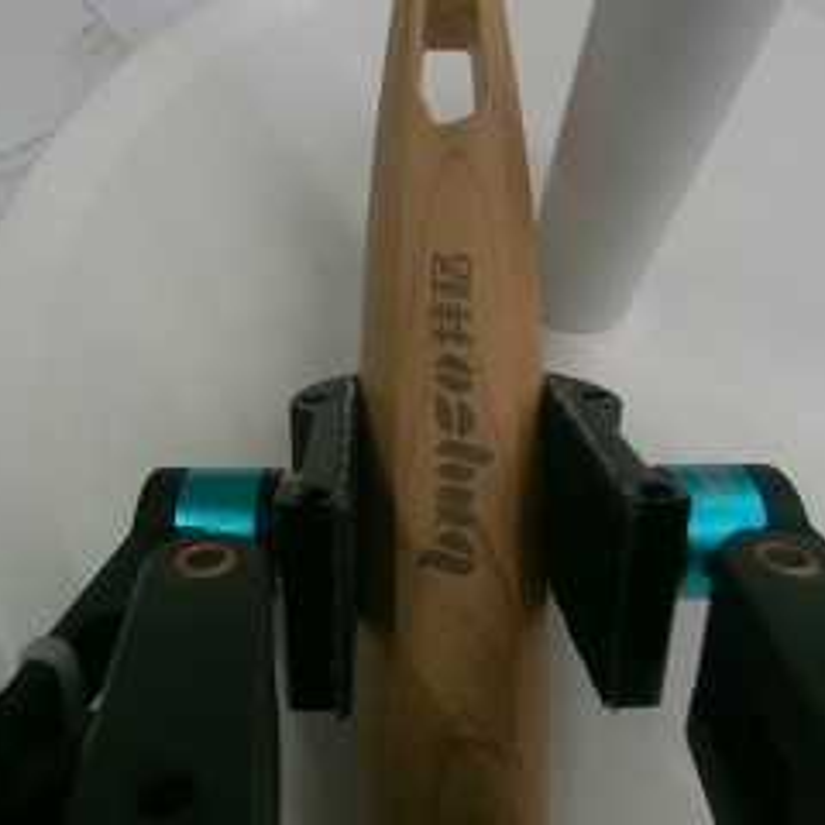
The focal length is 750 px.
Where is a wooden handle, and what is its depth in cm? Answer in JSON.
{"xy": [448, 641], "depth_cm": 7.3}
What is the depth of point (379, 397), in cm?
8.5
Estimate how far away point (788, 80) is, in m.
0.15
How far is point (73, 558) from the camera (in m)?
0.11
